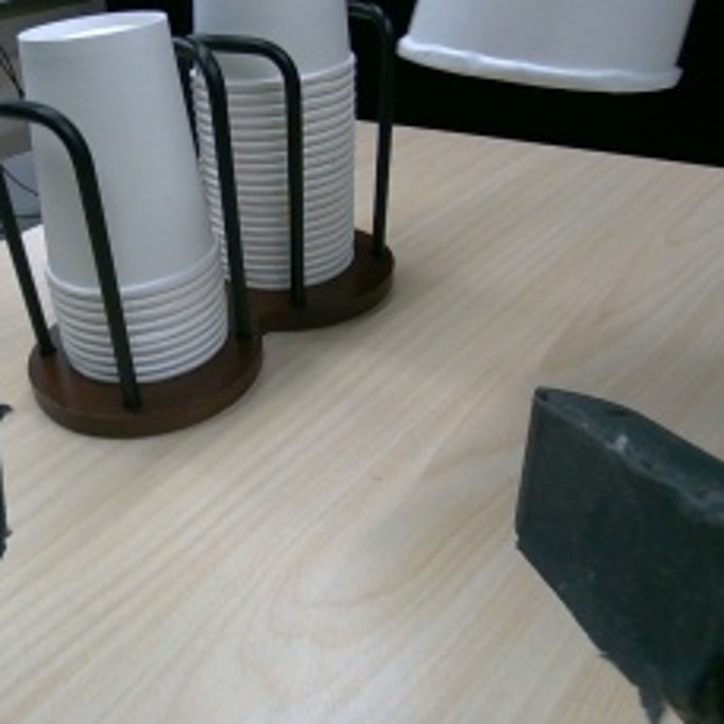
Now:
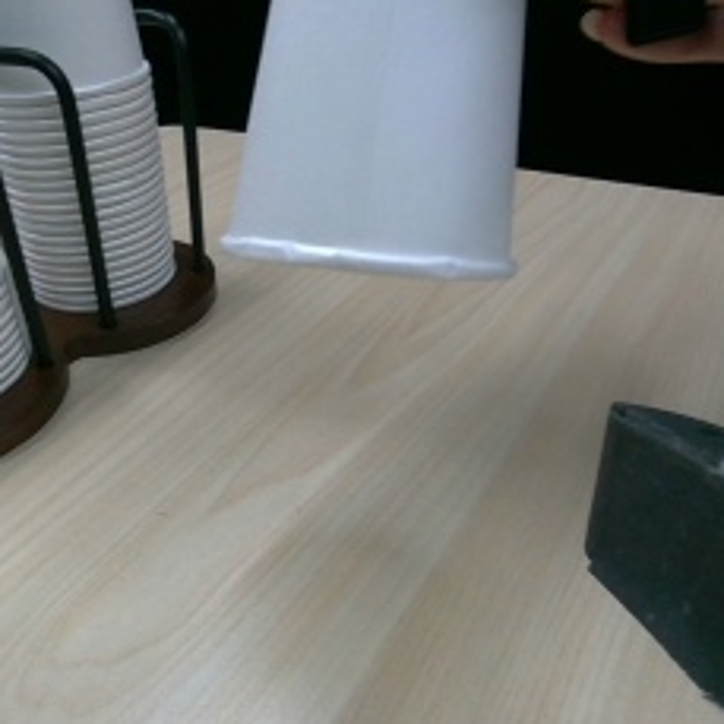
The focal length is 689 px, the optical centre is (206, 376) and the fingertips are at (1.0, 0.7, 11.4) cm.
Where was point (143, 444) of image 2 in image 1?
[346, 413]
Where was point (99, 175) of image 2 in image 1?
[307, 158]
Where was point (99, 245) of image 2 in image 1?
[301, 224]
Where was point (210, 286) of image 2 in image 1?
[389, 271]
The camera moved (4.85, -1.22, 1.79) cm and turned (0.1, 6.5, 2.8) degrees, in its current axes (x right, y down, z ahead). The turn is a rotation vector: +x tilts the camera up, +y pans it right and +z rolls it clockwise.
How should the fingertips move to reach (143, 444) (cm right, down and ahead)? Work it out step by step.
Same point in image 1: (346, 413)
Lens distortion: small
Without the rotation = (346, 413) rotated by (-0.1, -6.5, -2.8) degrees = (268, 409)
Disparity in x = 268 - 143 = 125 px
Pixels from centre = 268 - 206 = 62 px
Depth = (focal length × move right - pixels from centre × move ahead) / disparity = (689 × 4.85 - 62 × 1.79) / 125 = (3341.65 - 110.98) / 125 = 3230.67 / 125 = 25.8 cm
Right of the camera = (x - centre x) × depth / focal length = (143 - 206) × 25.8 / 689 = -2.4 cm
Down from the camera = (y - centre y) × depth / focal length = (444 - 376) × 25.8 / 689 = 2.5 cm
Offset = (right, down, depth) - fingertips = (-2.4, 2.5, 25.8) - (1.0, 0.7, 11.4) = (-3.4, 1.8, 14.4) cm
Between the fingers? no
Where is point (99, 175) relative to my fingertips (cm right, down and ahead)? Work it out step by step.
Same point in image 1: (307, 158)
Lens distortion: small
Without the rotation = (307, 158) rotated by (-0.1, -6.5, -2.8) degrees = (218, 159)
Disparity in x = 218 - 99 = 119 px
Pixels from centre = 218 - 206 = 12 px
Depth = (focal length × move right - pixels from centre × move ahead) / disparity = (689 × 4.85 - 12 × 1.79) / 119 = (3341.65 - 21.48) / 119 = 3320.17 / 119 = 27.9 cm
Right of the camera = (x - centre x) × depth / focal length = (99 - 206) × 27.9 / 689 = -4.3 cm
Down from the camera = (y - centre y) × depth / focal length = (175 - 376) × 27.9 / 689 = -8.1 cm
Offset = (right, down, depth) - fingertips = (-4.3, -8.1, 27.9) - (1.0, 0.7, 11.4) = (-5.3, -8.8, 16.5) cm
Between the fingers? no
